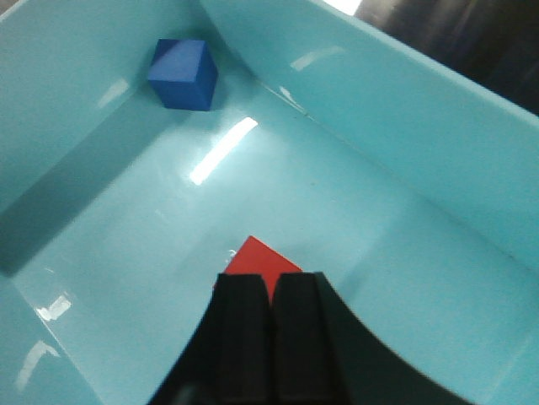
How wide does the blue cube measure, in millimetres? around 48 mm
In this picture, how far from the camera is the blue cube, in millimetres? around 275 mm
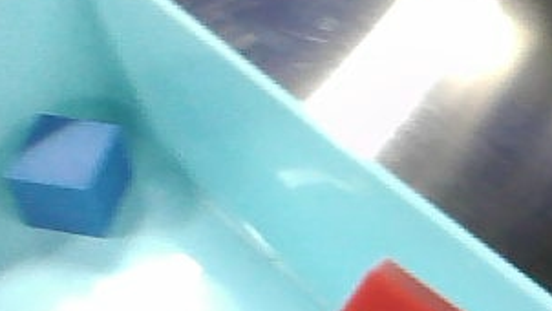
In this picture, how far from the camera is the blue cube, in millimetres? around 354 mm
